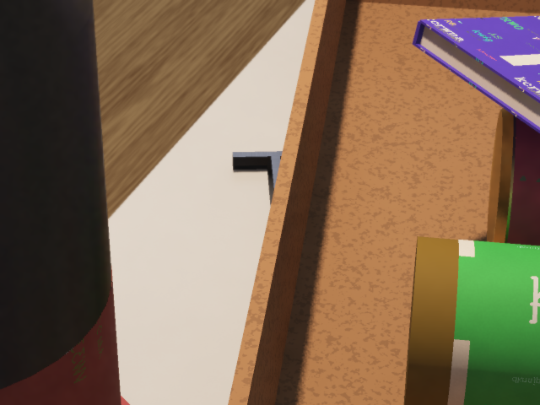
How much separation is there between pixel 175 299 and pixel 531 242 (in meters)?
0.150

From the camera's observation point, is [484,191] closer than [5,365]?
No

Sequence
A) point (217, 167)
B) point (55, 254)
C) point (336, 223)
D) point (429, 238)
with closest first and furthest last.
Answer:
1. point (55, 254)
2. point (429, 238)
3. point (336, 223)
4. point (217, 167)

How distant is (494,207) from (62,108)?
1.039ft

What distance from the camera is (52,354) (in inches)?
12.98

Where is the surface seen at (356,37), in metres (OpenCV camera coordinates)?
(0.047, -0.090, 0.778)

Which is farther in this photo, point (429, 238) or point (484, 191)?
point (484, 191)

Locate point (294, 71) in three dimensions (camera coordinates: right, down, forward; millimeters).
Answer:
(13, -70, 753)

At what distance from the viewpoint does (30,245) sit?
30.9 centimetres

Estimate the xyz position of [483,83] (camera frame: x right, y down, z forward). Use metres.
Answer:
(0.081, -0.045, 0.540)

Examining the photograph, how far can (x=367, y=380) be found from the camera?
1.810 ft

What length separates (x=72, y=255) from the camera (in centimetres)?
32.2

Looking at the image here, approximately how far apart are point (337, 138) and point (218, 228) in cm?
9.0

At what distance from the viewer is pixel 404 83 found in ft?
2.422

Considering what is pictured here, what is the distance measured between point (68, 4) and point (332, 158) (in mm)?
387

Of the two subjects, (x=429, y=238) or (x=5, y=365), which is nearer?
(x=5, y=365)

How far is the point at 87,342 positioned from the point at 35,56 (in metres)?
0.082

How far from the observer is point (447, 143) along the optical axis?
0.692 metres

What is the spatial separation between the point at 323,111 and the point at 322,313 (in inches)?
5.49

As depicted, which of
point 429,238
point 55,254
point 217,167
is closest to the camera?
point 55,254

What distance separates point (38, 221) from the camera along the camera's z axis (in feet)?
1.009

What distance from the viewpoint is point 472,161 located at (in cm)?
67.8

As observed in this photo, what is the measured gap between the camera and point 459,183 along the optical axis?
2.175ft
